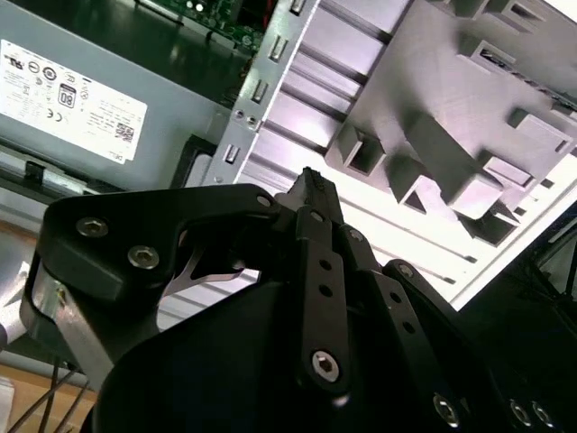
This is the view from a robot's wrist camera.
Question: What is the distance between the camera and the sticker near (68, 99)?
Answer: Around 20 centimetres.

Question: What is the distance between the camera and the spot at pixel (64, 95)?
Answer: Around 20 centimetres.

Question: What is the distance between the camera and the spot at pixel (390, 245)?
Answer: Around 43 centimetres.

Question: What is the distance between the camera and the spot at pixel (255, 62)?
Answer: Around 17 centimetres.

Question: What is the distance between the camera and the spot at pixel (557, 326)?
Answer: Around 154 centimetres.

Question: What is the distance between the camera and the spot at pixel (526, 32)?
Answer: Around 30 centimetres.

